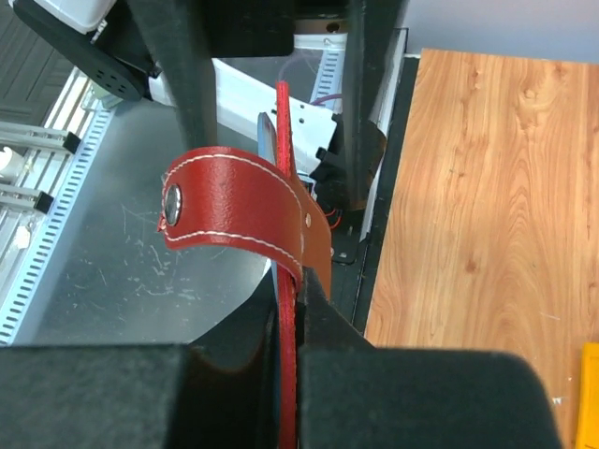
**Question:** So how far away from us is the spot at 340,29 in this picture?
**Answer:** about 18.5 centimetres

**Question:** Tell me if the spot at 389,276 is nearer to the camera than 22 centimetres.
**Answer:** no

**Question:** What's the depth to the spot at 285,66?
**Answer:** about 66.5 centimetres

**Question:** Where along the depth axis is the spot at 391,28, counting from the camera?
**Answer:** about 13.1 centimetres

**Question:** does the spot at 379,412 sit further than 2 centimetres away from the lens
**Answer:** yes

